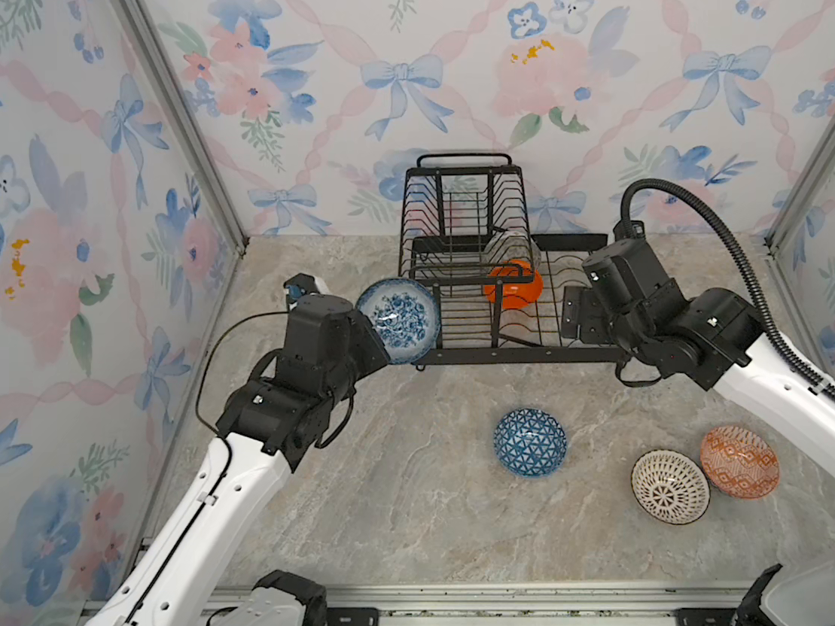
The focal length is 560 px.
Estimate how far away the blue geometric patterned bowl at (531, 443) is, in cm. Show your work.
Actual size ~ 10.9 cm
Endpoints: (531, 408), (531, 478)
Size in the image = 478 - 408 = 70 px
Depth = focal length * actual size / size in the image = 560 * 10.9 / 70 = 87.2 cm
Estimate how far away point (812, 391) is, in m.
0.457
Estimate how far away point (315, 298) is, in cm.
59.0
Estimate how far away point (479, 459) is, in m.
0.917
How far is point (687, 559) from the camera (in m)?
0.823
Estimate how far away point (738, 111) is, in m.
1.026
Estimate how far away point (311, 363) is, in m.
0.551
